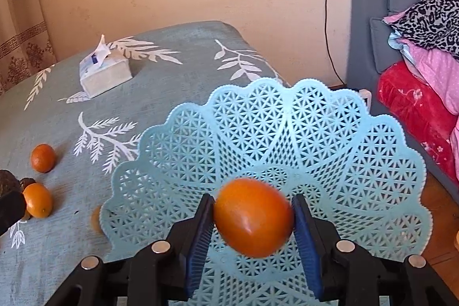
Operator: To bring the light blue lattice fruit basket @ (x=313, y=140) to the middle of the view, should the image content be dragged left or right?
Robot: left
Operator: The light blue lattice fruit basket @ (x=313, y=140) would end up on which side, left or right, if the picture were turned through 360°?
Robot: right
